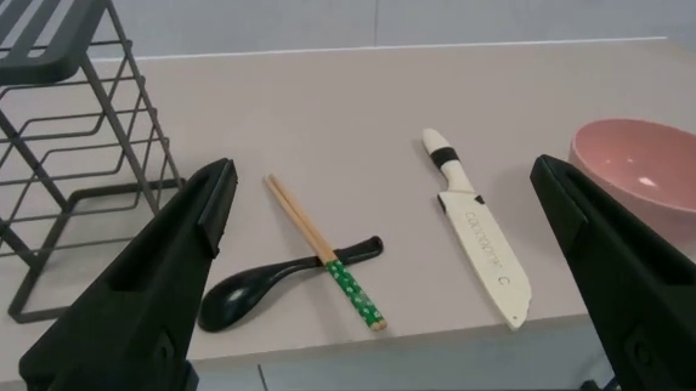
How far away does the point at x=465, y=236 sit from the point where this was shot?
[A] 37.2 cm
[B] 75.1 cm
[A] 37.2 cm
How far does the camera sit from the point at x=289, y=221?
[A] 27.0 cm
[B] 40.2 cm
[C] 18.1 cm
[B] 40.2 cm
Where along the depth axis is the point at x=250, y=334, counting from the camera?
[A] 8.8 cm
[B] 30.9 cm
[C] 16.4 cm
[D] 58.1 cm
[B] 30.9 cm
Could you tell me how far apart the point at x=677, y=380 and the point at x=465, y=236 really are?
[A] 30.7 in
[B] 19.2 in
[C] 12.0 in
[C] 12.0 in
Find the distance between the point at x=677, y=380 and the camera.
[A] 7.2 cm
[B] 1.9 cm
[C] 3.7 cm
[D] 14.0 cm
[A] 7.2 cm
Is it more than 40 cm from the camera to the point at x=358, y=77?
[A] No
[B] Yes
[B] Yes
